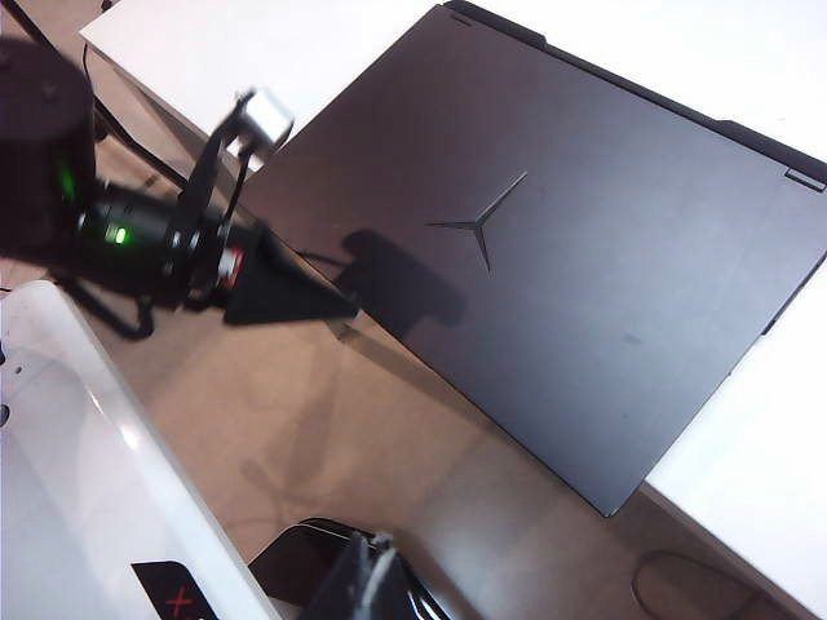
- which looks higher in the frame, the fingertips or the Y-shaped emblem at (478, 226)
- the Y-shaped emblem at (478, 226)
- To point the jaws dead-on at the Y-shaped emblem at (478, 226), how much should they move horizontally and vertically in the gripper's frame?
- 4.2 centimeters right, then 8.0 centimeters down
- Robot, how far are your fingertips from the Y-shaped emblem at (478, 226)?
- 32.1 centimeters
